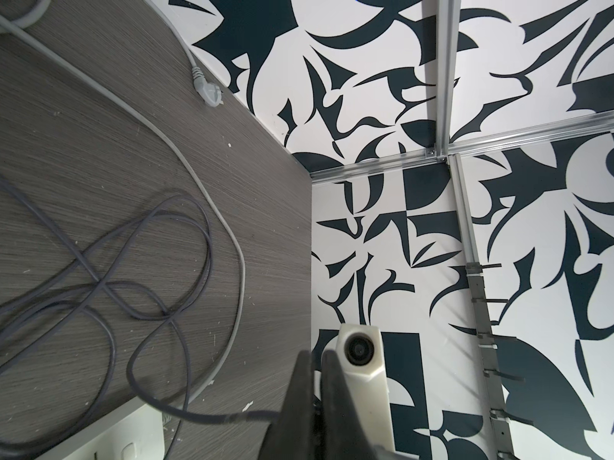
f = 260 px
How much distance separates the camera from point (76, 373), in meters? 0.261
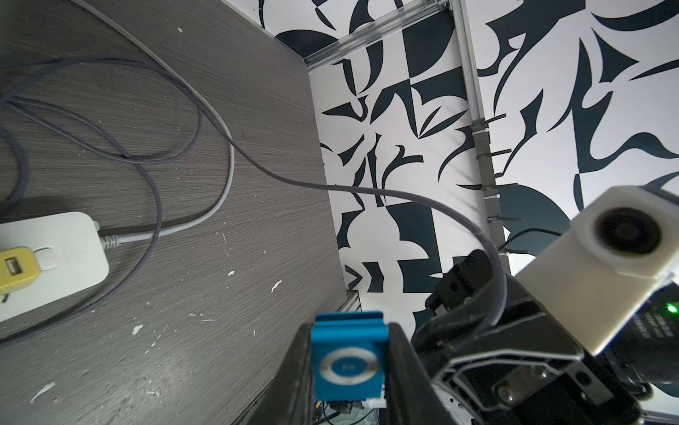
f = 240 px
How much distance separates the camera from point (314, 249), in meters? 0.650
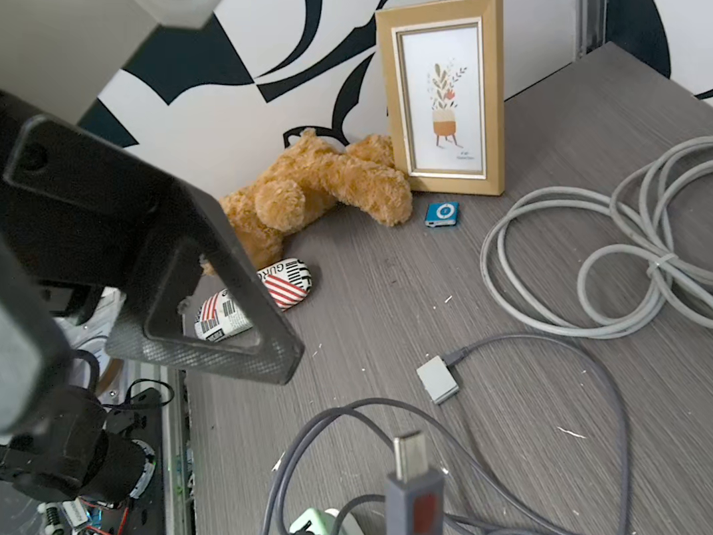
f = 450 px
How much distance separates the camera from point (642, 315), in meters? 0.367
